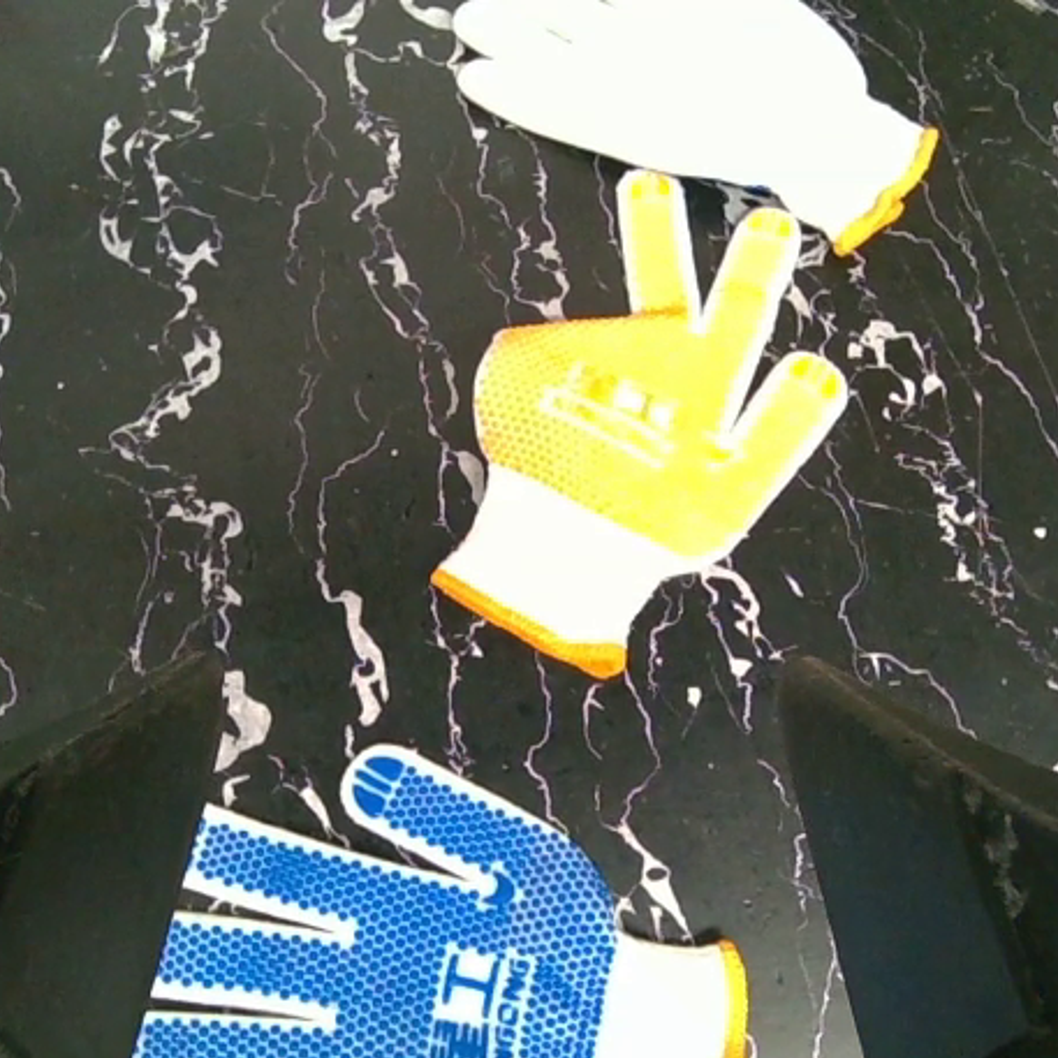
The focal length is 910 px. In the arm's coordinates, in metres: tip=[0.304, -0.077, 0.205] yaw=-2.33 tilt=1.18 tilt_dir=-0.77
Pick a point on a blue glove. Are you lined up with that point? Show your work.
Blue glove: at (482, 985)
Where the gripper would land if it went straight down: (493, 775)
Error right in the image ≈ -0.003 m
Error up in the image ≈ -0.071 m
Image right, in the arm's axes = (cos(yaw), sin(yaw)) = (cos(-2.33), sin(-2.33)) = (-0.688, -0.725)
Image up, in the arm's axes = (-sin(yaw), cos(yaw)) = (0.725, -0.688)
Move = error right × image right + error up × image up = -0.003 × (-0.688, -0.725) + (-0.071) × (0.725, -0.688) = (-0.049, 0.051) m
New position = tip + move = (0.304, -0.077) + (-0.049, 0.051) = (0.255, -0.026) m
Length of the move = √((-0.049)² + 0.051²) = 0.071 m
Lined up (within 0.02 m)? 0.071 ≥ 0.02, so no
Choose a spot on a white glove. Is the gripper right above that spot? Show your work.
White glove: at (723, 91)
Where the gripper would land if it went straight down: (493, 775)
Error right in the image ≈ 0.102 m
Error up in the image ≈ 0.299 m
Image right, in the arm's axes = (cos(yaw), sin(yaw)) = (cos(-2.33), sin(-2.33)) = (-0.688, -0.725)
Image up, in the arm's axes = (-sin(yaw), cos(yaw)) = (0.725, -0.688)
Move = error right × image right + error up × image up = 0.102 × (-0.688, -0.725) + 0.299 × (0.725, -0.688) = (0.147, -0.280) m
New position = tip + move = (0.304, -0.077) + (0.147, -0.280) = (0.451, -0.357) m
Length of the move = √(0.147² + (-0.280)²) = 0.316 m
Lined up (within 0.02 m)? 0.316 ≥ 0.02, so no
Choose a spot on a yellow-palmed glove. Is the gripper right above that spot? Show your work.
Yellow-palmed glove: at (637, 461)
Where the gripper would land if it went straight down: (493, 775)
Error right in the image ≈ 0.054 m
Error up in the image ≈ 0.113 m
Image right, in the arm's axes = (cos(yaw), sin(yaw)) = (cos(-2.33), sin(-2.33)) = (-0.688, -0.725)
Image up, in the arm's axes = (-sin(yaw), cos(yaw)) = (0.725, -0.688)
Move = error right × image right + error up × image up = 0.054 × (-0.688, -0.725) + 0.113 × (0.725, -0.688) = (0.045, -0.117) m
New position = tip + move = (0.304, -0.077) + (0.045, -0.117) = (0.349, -0.194) m
Length of the move = √(0.045² + (-0.117)²) = 0.125 m
Lined up (within 0.02 m)? 0.125 ≥ 0.02, so no
